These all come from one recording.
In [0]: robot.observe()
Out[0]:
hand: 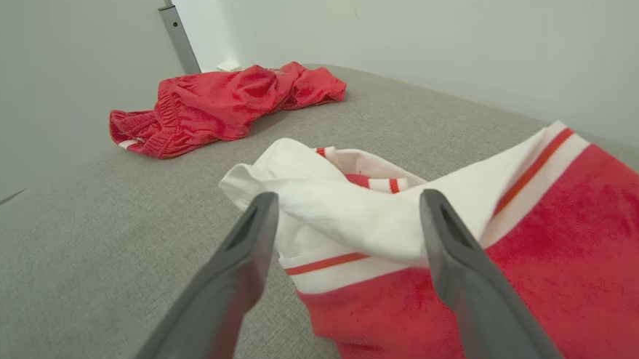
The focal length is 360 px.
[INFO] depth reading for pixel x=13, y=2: 83.9 centimeters
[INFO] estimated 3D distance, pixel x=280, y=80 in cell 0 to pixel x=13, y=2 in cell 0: 81.2 centimeters
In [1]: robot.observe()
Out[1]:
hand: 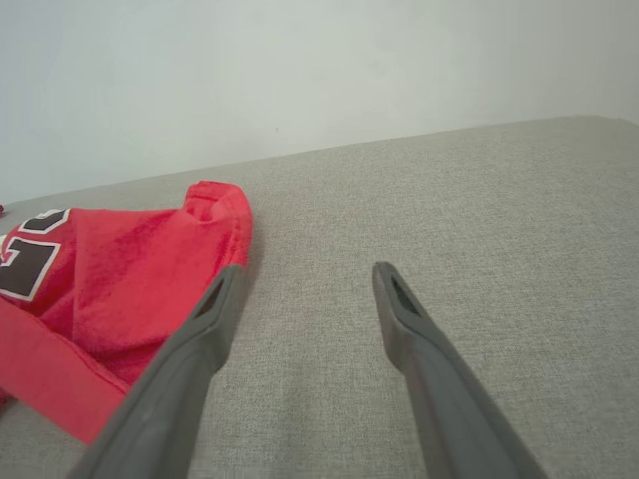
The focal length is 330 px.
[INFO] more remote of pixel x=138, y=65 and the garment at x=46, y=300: Pixel x=138, y=65
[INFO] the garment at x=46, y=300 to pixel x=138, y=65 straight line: 51.8 centimeters
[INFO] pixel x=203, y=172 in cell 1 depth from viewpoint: 45.0 centimeters
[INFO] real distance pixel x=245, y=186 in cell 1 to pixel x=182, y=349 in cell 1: 30.6 centimeters
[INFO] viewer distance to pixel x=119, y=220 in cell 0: 32.2 centimeters
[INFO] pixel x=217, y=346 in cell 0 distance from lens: 7.1 centimeters
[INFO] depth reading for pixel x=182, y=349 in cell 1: 7.7 centimeters
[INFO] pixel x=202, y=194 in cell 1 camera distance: 28.0 centimeters
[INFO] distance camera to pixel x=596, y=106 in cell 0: 40.1 centimeters
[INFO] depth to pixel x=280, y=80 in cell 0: 40.4 centimeters
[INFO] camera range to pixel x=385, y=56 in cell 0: 64.2 centimeters
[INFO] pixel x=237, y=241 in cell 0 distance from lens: 9.6 centimeters
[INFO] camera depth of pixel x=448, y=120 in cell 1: 56.7 centimeters
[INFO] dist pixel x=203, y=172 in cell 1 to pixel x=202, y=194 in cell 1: 18.7 centimeters
